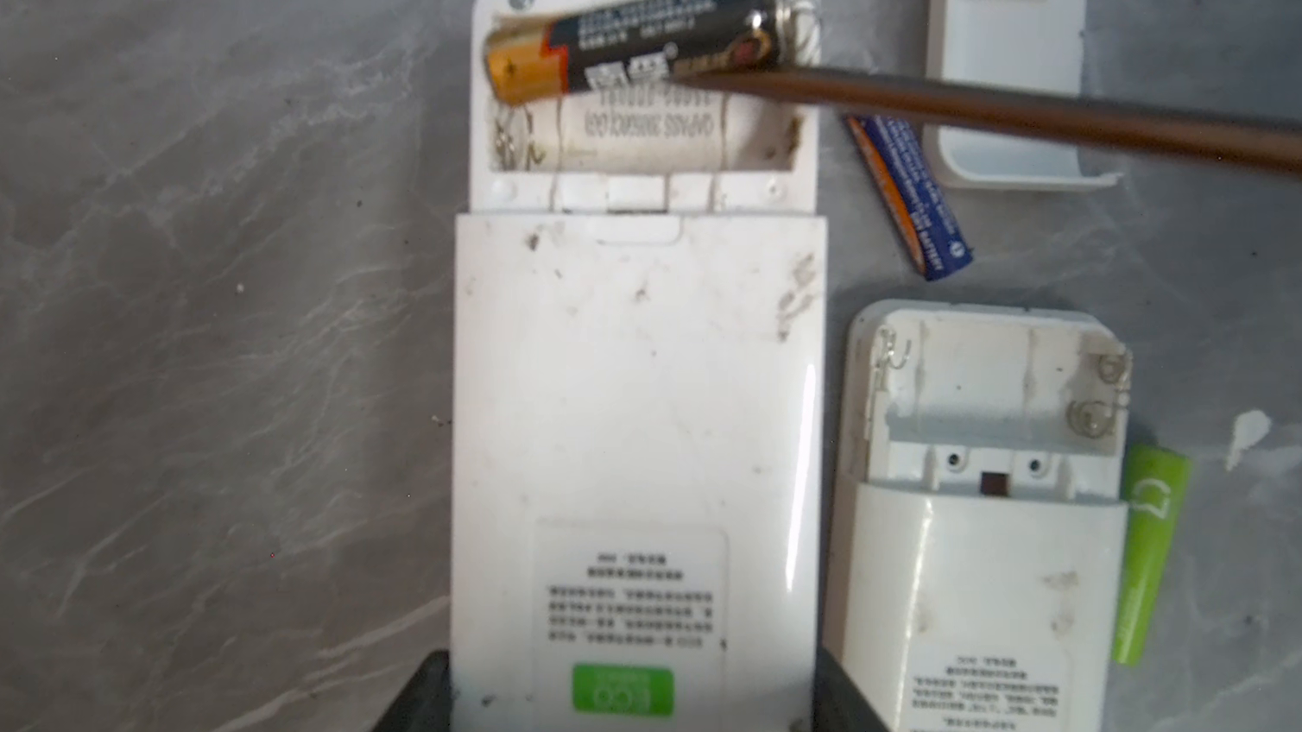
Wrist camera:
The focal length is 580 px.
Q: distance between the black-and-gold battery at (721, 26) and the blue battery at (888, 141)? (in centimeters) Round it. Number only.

5

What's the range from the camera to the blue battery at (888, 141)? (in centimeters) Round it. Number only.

12

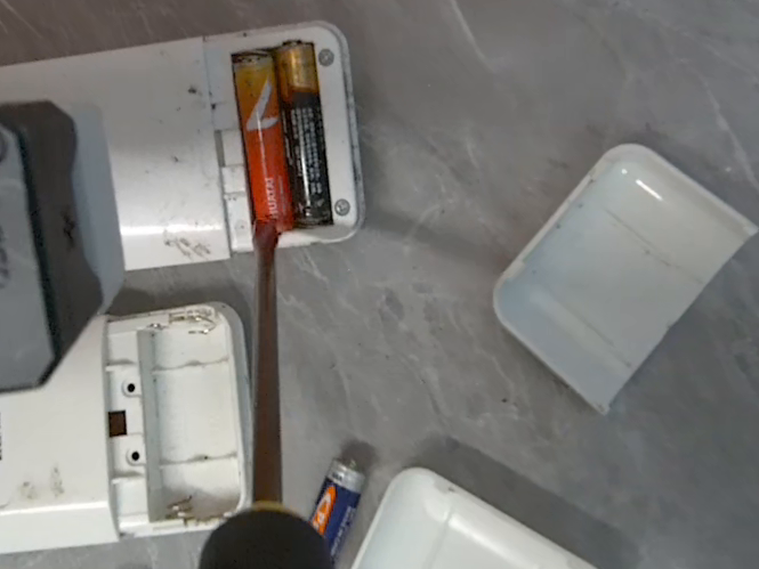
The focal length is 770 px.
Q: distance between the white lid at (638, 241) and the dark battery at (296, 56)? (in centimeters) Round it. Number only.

10

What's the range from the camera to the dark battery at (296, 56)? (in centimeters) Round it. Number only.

20

